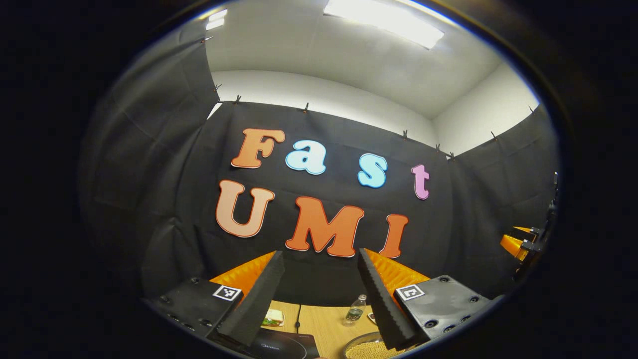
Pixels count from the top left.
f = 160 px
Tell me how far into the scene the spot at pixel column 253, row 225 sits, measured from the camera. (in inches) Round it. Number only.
22

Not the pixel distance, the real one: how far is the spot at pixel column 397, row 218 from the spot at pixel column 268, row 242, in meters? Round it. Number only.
0.55

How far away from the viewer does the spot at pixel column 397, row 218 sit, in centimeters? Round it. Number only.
62

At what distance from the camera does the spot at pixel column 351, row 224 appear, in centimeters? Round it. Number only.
61

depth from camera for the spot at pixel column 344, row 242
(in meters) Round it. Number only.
0.58

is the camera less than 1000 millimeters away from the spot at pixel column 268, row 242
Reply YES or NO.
YES

